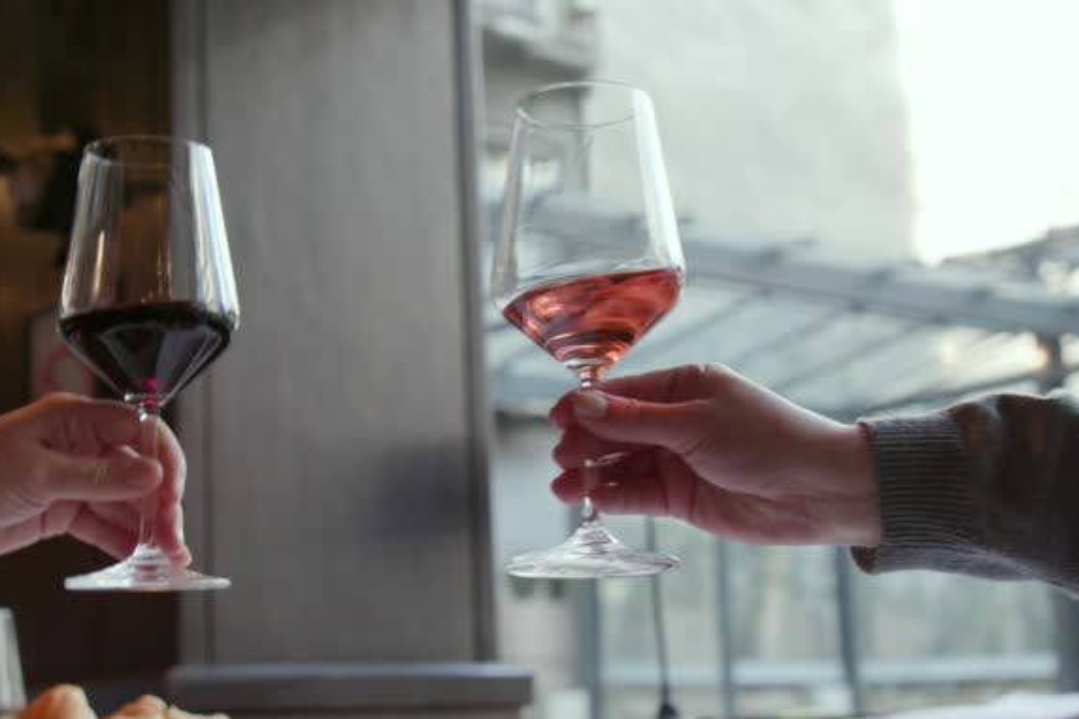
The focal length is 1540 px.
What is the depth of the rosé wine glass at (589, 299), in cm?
103.6
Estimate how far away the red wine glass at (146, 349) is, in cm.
102.2
